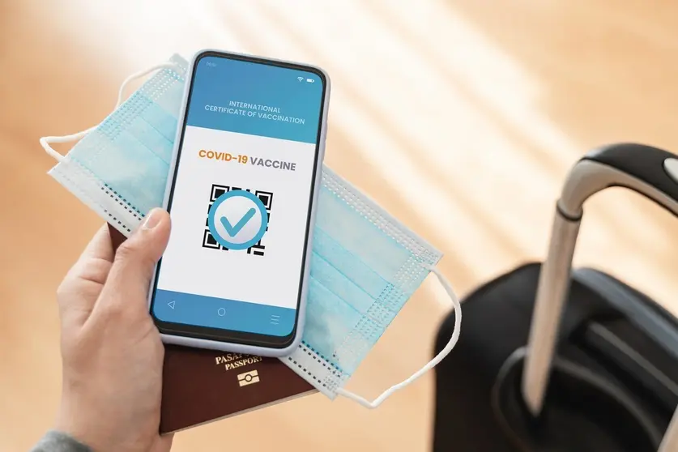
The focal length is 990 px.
Does the smartphone stretch wider than 4.1 centimetres?
Answer: yes
How far does the smartphone extend at its longest?
Answer: 15.0 centimetres
